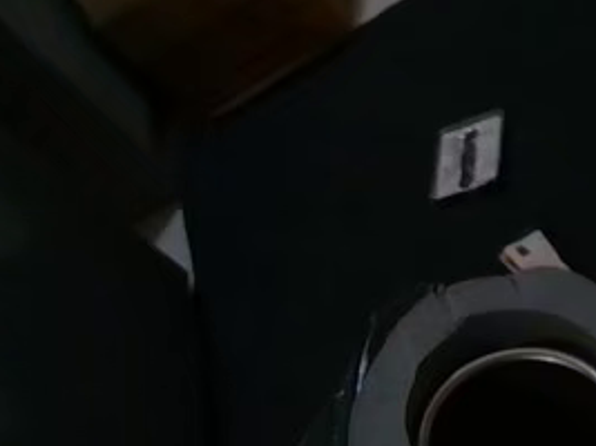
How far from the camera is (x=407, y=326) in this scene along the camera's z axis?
70mm

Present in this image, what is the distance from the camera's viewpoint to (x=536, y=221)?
1.174 m

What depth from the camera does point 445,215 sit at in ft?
4.203

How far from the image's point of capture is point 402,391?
68mm

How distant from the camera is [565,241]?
1126 millimetres

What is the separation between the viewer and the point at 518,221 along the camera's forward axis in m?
1.192
